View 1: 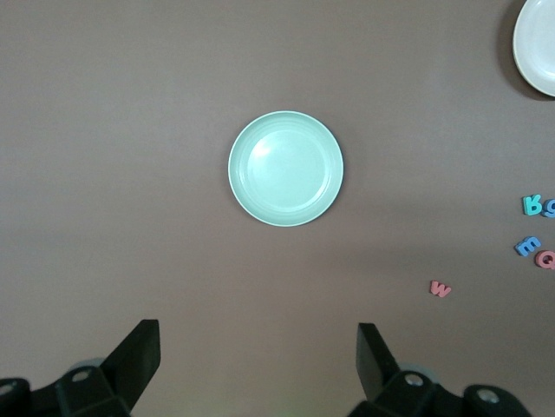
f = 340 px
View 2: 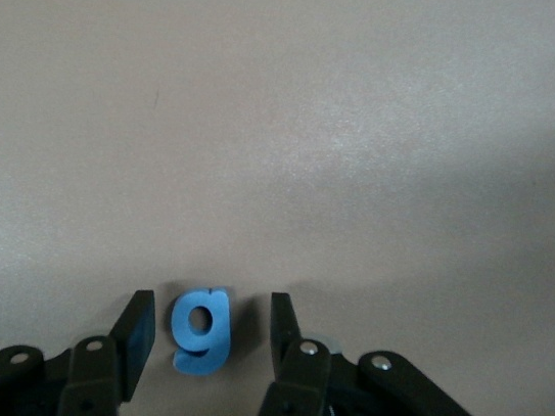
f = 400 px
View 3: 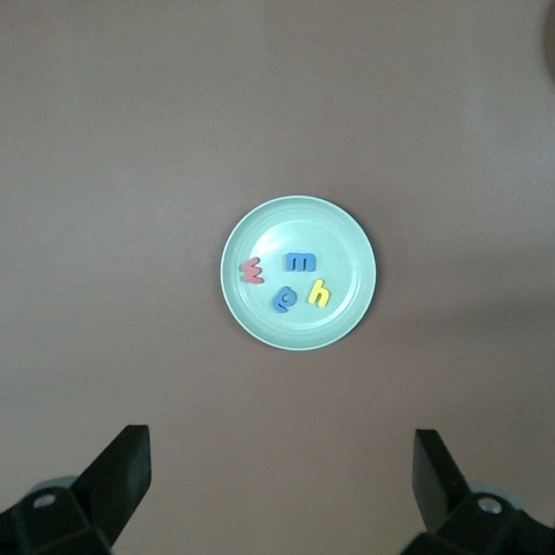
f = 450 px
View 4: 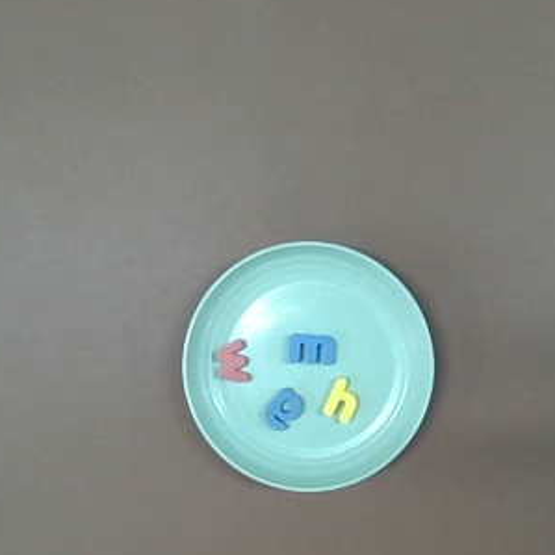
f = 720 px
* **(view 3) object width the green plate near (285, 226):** 20.2 cm.
